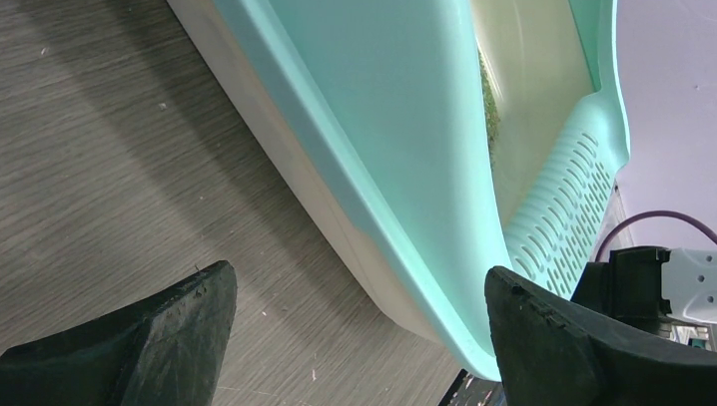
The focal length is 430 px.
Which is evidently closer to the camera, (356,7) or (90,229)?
(356,7)

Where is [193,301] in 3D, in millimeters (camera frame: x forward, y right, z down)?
(113, -43, 26)

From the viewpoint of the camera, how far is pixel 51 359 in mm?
67

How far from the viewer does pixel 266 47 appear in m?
0.167

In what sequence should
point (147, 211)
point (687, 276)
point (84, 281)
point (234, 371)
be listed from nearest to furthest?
point (84, 281), point (147, 211), point (234, 371), point (687, 276)

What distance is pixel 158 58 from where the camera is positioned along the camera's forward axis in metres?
0.230

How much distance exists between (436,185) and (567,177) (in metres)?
0.202

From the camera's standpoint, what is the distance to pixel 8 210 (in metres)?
0.182

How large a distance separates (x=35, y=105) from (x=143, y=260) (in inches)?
3.27

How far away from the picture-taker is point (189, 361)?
0.359ft

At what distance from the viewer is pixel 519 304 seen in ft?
0.372

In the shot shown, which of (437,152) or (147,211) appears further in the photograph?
(147,211)

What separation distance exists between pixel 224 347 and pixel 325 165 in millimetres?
87

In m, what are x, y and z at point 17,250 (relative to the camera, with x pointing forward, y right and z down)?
(0.183, -0.144, 0.020)

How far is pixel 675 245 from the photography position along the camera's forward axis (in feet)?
2.307

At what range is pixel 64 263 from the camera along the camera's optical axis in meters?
0.193

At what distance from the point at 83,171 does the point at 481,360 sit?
0.743ft

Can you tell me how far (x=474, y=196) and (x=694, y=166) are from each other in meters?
0.632

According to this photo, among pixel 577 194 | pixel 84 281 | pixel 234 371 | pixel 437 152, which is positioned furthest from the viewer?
pixel 577 194

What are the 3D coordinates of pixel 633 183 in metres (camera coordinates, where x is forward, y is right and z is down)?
(0.698, 0.453, -0.033)

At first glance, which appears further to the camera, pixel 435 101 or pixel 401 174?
pixel 401 174

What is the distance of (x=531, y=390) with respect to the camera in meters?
0.104

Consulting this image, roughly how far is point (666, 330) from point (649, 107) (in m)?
0.370
